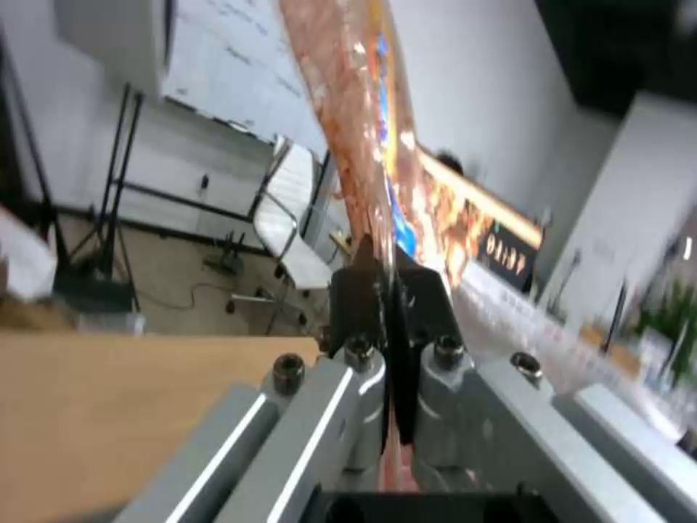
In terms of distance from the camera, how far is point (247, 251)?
11.214 ft

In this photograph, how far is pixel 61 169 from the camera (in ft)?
7.402

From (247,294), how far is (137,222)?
0.920 m

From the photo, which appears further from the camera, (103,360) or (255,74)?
(255,74)

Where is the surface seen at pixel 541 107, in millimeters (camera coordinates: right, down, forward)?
(2634, -1587, 4789)

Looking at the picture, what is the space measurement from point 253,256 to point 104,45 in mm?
2177

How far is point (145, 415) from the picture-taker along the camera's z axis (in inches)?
19.59

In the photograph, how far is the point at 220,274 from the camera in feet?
9.499

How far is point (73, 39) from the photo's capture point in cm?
139.0

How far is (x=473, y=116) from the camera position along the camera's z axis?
156.34 inches

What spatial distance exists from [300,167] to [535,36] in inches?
129.58

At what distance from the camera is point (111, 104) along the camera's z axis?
229.6cm

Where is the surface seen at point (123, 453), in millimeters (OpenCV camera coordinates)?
(-280, 179, 438)

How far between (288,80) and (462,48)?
177.7 cm

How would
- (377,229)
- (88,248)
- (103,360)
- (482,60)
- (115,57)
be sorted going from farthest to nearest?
1. (482,60)
2. (88,248)
3. (115,57)
4. (103,360)
5. (377,229)

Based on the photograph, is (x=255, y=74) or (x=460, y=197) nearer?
(x=460, y=197)

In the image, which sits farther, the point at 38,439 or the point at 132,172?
the point at 132,172

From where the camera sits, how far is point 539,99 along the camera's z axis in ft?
15.339

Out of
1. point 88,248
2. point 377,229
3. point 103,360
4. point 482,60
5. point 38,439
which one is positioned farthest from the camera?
point 482,60

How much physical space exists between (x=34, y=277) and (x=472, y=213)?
5.895ft

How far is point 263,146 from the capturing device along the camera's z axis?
3122 mm

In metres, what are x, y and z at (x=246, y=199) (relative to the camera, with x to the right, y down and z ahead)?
(-0.916, -0.434, 3.207)

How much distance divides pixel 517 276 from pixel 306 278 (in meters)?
1.293
